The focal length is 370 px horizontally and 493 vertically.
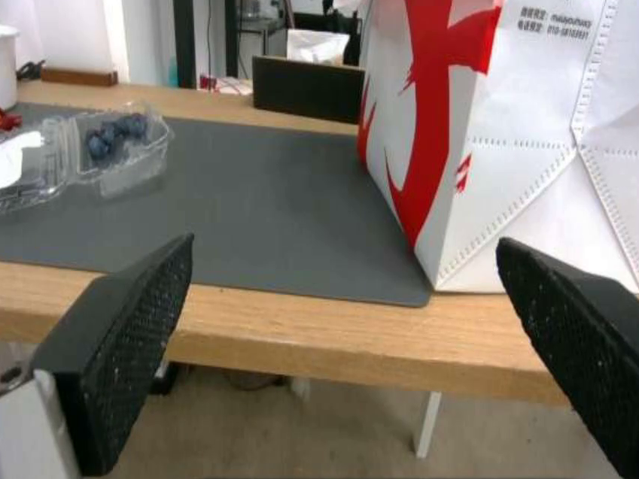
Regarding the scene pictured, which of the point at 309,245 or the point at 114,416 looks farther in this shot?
the point at 309,245

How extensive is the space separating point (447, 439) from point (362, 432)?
0.928ft

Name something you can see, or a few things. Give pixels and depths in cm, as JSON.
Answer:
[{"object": "takeout bag", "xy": [522, 108], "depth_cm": 26.7}, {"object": "takeout container", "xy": [63, 153], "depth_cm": 41.9}]

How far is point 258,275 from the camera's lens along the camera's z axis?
310 mm

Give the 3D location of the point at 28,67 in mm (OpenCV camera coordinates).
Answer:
(-659, -293, 803)

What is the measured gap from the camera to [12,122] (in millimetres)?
532

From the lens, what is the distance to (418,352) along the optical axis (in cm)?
26.0

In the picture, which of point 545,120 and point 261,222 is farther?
point 261,222

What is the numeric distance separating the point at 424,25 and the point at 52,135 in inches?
16.82

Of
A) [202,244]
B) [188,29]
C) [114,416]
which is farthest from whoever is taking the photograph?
[188,29]

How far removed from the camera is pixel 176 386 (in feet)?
4.117

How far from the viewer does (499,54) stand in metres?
0.251

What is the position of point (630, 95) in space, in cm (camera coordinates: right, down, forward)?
(23.6, -8.3, 27.9)

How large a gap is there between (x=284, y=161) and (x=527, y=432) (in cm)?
122.9

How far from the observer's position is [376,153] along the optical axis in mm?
437

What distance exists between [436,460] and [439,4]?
1.122 metres

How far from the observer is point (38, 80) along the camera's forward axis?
810mm

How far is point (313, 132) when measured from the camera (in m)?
0.654
